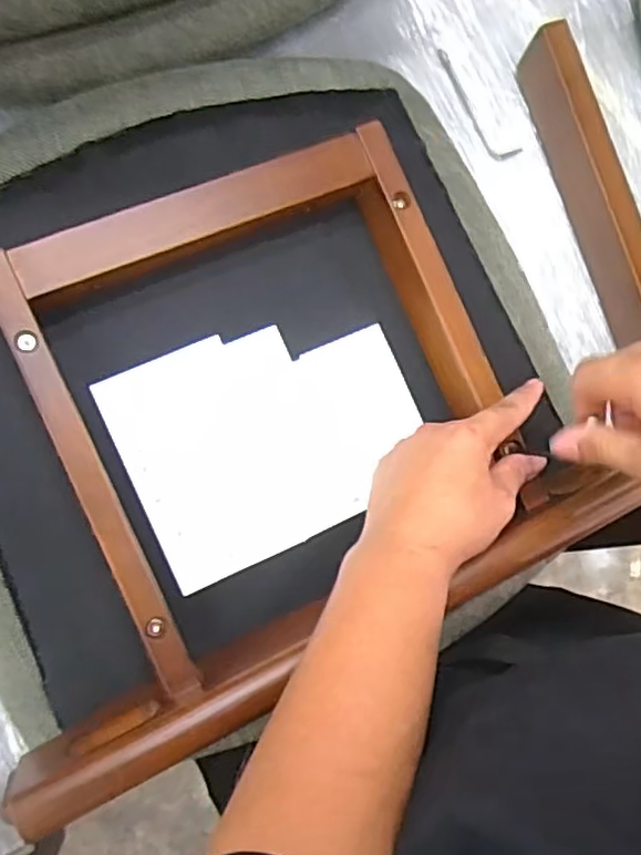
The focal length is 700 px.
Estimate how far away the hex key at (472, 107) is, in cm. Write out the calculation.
Endpoints: (436, 51), (518, 155)
Physical span ≈ 11.5 cm
Span in the image = √((518 - 436)² + (155 - 51)²) = 132 px
Distance = focal length · physical span / span in the image = 700 · 11.5 / 132 = 61.0 cm
